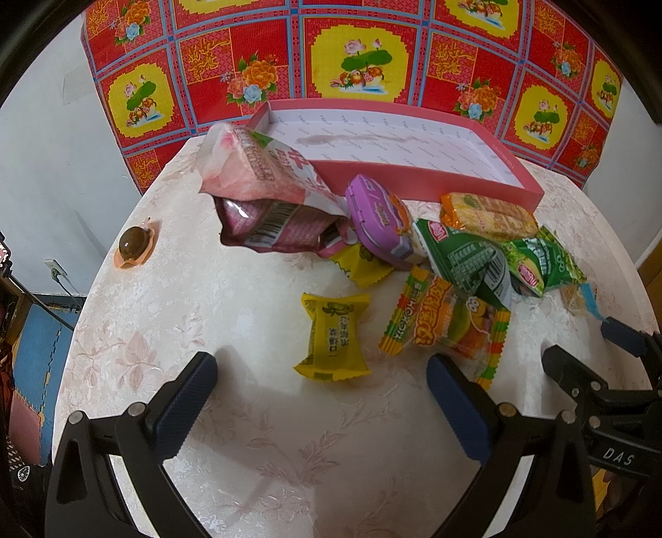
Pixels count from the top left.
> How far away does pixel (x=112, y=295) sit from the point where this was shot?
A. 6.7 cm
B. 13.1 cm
B
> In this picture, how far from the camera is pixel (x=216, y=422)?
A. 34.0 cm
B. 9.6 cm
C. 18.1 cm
B
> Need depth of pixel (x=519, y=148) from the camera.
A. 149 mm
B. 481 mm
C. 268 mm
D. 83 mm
C
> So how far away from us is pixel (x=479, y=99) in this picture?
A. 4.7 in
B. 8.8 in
B
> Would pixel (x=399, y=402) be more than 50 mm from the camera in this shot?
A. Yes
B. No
A
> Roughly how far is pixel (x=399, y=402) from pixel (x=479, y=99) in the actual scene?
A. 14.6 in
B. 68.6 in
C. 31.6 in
A
